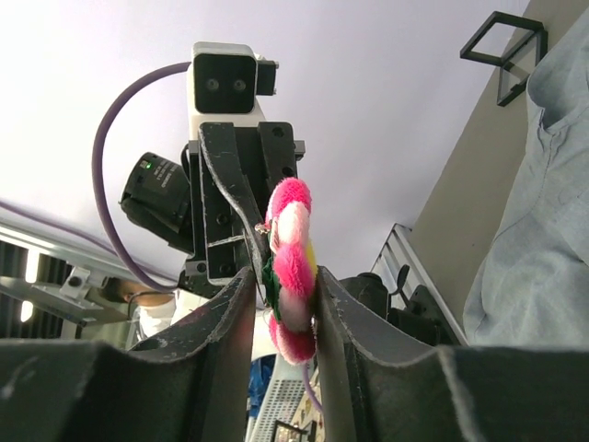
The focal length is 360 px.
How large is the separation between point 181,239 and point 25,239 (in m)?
0.608

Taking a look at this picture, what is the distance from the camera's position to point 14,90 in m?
0.637

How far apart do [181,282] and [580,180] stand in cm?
39.3

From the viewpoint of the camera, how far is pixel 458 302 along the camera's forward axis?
43.5cm

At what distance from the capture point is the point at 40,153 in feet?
2.242

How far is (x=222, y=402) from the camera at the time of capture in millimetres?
68

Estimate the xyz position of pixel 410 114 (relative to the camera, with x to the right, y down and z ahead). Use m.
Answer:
(0.205, -0.192, 0.632)

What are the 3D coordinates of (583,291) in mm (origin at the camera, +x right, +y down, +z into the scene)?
(216, 50, 266)

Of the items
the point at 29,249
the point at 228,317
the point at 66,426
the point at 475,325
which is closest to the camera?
the point at 66,426

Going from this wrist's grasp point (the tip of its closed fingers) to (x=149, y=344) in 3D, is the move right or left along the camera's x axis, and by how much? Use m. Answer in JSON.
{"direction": "left", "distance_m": 0.025}

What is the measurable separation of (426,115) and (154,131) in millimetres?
488

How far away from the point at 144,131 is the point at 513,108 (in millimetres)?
586

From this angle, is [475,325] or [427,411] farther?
[475,325]

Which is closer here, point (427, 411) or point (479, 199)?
point (427, 411)

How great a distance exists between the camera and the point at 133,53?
61.1 centimetres

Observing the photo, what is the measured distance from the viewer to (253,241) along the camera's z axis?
16.0 cm

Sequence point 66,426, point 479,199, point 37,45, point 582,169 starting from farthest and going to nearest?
point 37,45
point 479,199
point 582,169
point 66,426

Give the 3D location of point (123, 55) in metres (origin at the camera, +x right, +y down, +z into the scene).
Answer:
(-0.293, -0.289, 0.613)

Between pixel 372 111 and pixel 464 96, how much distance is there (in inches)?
6.17

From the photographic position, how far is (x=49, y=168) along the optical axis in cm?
69.4

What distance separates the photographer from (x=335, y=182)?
2.267ft

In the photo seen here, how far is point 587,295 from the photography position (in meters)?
0.264

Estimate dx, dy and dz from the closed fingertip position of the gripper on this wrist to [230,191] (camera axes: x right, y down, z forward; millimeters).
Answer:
(-30, -38, 44)

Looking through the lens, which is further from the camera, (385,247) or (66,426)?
(385,247)

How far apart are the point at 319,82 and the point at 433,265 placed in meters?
0.357

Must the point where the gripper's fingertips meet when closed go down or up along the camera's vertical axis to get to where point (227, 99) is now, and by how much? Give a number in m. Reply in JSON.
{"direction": "up", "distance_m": 0.105}

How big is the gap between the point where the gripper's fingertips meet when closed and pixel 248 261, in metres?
0.055
